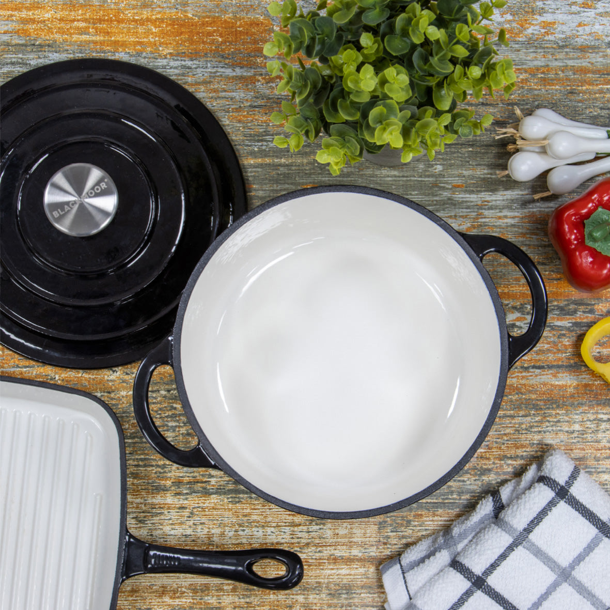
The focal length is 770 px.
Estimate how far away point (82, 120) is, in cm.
57.5
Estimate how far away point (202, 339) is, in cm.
59.2
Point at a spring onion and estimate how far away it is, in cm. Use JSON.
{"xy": [538, 163], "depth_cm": 57.3}
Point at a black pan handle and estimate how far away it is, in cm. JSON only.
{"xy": [211, 563], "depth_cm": 57.2}
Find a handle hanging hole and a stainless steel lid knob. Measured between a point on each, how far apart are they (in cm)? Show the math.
Handle hanging hole: at (269, 568), depth ≈ 61.2 cm
Stainless steel lid knob: at (80, 199), depth ≈ 56.8 cm
Gap in the image plane ≈ 31.9 cm
Depth gap = 61.2 − 56.8 = 4.4 cm
Total distance = √(gap in the image plane² + depth gap²) = √(31.9² + 4.4²) = 32.2 cm
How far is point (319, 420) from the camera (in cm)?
60.3
